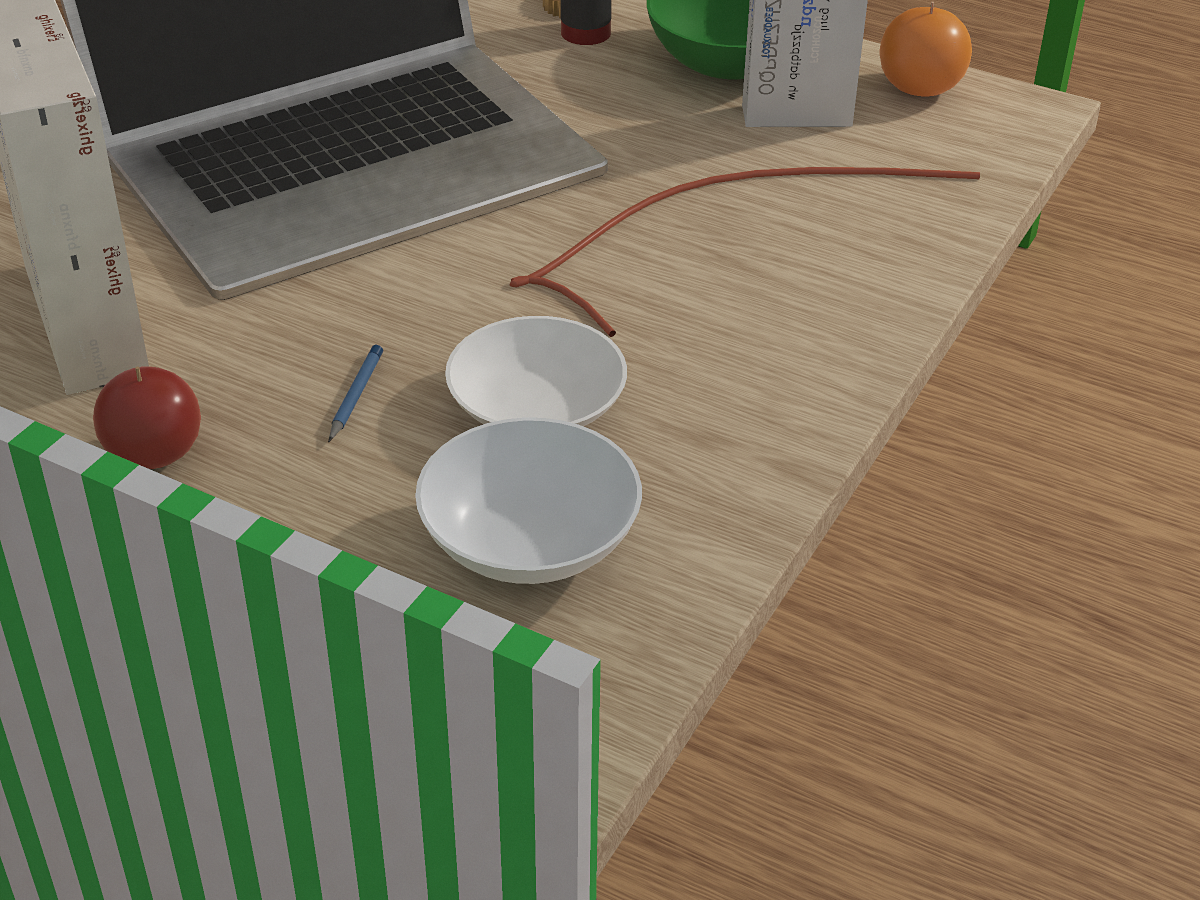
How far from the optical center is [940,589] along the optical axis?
2.23 meters

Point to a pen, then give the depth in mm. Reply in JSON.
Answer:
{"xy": [355, 390], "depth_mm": 1204}

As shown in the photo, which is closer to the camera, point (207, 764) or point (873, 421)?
point (207, 764)

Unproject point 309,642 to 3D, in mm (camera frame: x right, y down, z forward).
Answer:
(-143, 95, 885)

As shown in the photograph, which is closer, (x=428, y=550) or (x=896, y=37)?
(x=428, y=550)

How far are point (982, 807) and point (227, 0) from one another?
1.18 m

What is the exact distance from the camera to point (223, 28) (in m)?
1.44

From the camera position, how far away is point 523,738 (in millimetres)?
841

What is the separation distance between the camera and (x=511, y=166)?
1409 millimetres

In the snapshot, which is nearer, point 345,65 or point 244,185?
point 244,185

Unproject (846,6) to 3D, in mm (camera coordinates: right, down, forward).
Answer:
(194, -349, 1411)

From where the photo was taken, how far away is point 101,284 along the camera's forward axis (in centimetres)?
116.6

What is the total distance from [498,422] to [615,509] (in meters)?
0.10

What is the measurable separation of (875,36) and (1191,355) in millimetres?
1010

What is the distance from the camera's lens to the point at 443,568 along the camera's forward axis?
1089 mm

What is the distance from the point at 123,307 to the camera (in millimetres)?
1183

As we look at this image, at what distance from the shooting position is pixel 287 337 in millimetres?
1260

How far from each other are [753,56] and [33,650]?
0.74 m
